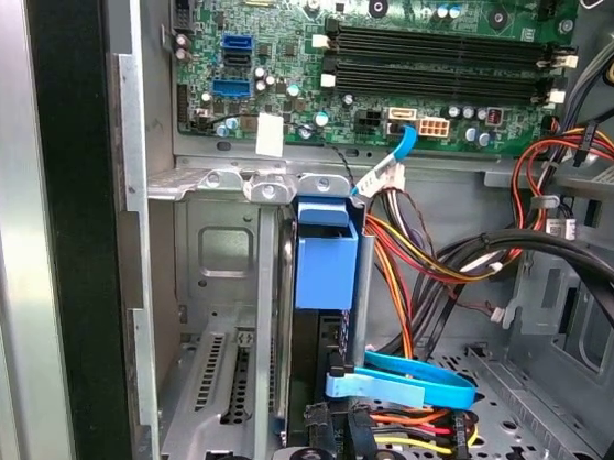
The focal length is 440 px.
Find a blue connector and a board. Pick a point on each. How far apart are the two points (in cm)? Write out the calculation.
Blue connector: at (223, 87), depth ≈ 26.5 cm
Board: at (280, 26), depth ≈ 26.0 cm
Offset across the image ≈ 4.9 cm
Depth offset = 26.5 - 26.0 = 0.5 cm
Straight-line distance = sqrt(offset across the image^2 + depth offset^2) = sqrt(4.9^2 + 0.5^2) = 4.9 cm
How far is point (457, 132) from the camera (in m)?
0.283
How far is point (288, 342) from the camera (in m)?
0.168
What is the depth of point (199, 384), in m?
0.245
